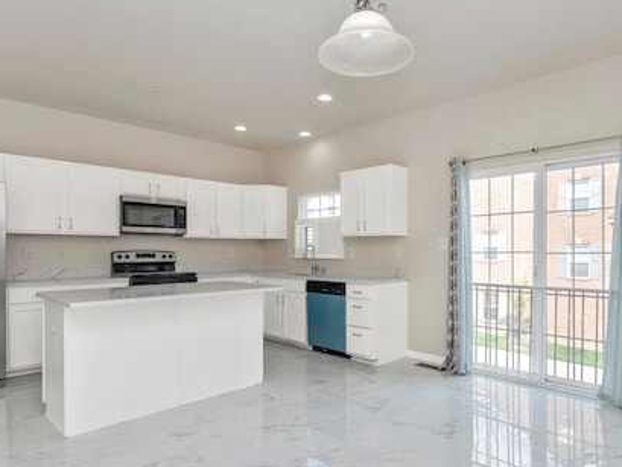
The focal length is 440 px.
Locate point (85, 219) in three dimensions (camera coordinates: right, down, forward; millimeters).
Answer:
(-2477, -138, 4989)

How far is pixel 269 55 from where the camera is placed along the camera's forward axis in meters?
3.63

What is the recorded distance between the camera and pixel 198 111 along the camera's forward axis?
512 centimetres

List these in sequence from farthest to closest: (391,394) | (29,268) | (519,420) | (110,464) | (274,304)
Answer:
(274,304)
(29,268)
(391,394)
(519,420)
(110,464)

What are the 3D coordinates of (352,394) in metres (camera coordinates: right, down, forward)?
(0.36, 1.41, 3.73)

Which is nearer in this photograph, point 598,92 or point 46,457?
point 46,457

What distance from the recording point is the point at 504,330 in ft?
14.0

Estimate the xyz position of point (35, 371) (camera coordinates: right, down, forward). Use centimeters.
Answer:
(-274, 140, 447)

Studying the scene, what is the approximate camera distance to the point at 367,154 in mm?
5510

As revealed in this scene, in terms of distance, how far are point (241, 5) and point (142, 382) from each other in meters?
2.73

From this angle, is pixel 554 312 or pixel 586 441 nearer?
pixel 586 441

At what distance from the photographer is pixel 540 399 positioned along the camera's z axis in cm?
355

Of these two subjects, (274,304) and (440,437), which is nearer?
(440,437)

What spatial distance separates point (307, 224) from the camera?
6.25 m

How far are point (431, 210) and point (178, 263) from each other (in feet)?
11.3

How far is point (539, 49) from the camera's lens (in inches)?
134

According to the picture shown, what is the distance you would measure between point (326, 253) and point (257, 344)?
223 cm

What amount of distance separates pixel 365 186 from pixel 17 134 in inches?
150

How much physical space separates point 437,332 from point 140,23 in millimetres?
3884

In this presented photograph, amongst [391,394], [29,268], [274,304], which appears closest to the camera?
[391,394]

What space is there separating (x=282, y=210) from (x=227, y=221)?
33.4 inches

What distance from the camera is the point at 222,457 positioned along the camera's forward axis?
2597mm

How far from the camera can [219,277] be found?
6171 millimetres
